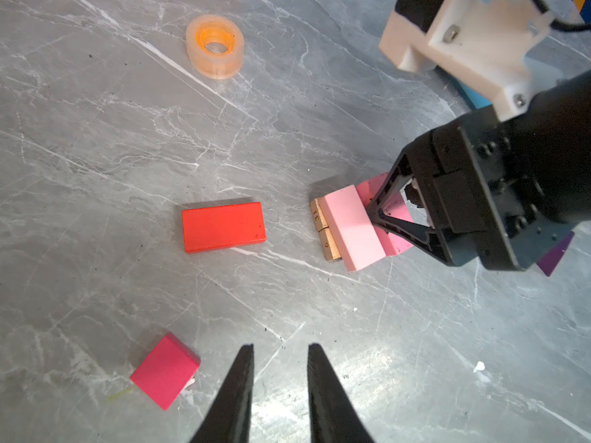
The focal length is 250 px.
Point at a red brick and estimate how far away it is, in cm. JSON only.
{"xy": [223, 226], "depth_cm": 18.9}
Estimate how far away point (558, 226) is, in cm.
11.2
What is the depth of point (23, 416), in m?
0.150
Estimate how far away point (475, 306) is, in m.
0.238
